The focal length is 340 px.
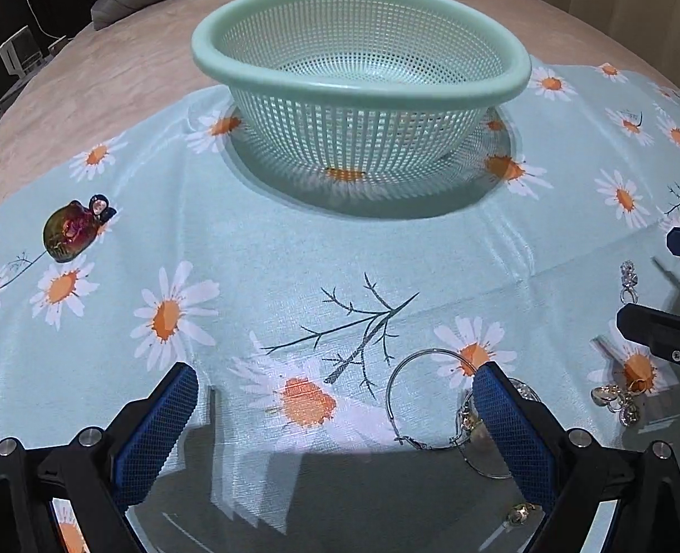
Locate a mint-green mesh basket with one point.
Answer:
[363, 93]

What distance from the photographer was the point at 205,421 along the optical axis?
12.5 cm

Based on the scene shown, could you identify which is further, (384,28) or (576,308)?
(384,28)

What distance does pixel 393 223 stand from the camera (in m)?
0.17

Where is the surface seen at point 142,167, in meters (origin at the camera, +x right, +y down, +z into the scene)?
(-0.144, -0.078, 0.211)

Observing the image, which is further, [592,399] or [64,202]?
[64,202]

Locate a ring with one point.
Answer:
[630, 277]

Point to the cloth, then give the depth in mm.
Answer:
(223, 241), 167 mm

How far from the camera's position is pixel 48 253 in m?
0.18

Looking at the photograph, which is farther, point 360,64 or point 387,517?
point 360,64

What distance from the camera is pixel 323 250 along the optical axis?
166 millimetres

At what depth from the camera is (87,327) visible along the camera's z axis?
5.90 inches

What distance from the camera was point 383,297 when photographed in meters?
0.15

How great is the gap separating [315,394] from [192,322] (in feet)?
0.21

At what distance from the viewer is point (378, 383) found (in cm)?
13.5

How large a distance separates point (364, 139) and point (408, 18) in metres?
0.17

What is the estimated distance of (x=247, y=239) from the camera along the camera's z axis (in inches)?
6.64

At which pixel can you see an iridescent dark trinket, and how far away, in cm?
(70, 233), 17.5 cm

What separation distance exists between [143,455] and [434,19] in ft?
1.04

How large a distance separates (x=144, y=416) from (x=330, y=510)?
7.7cm

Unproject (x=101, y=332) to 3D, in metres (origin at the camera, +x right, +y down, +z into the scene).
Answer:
(-0.126, 0.030, 0.148)
